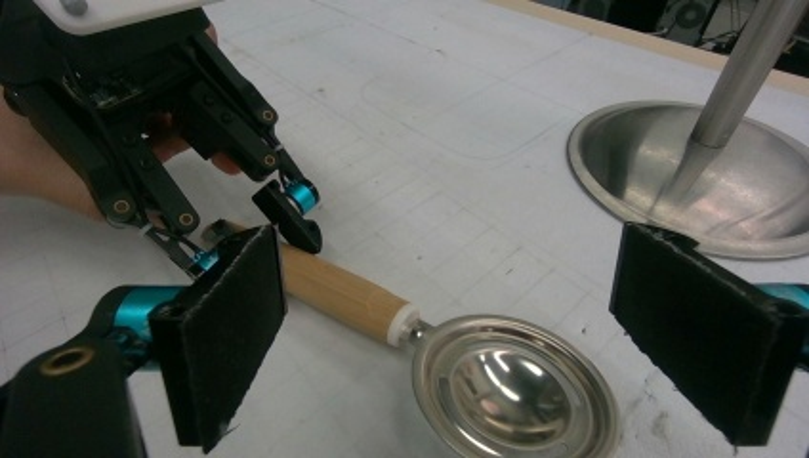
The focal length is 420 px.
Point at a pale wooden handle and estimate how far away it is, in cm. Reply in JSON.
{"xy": [355, 300], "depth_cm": 17.1}
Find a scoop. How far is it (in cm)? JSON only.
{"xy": [516, 397], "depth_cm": 14.8}
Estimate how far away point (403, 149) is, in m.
0.275
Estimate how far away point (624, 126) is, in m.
0.274
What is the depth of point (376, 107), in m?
0.315
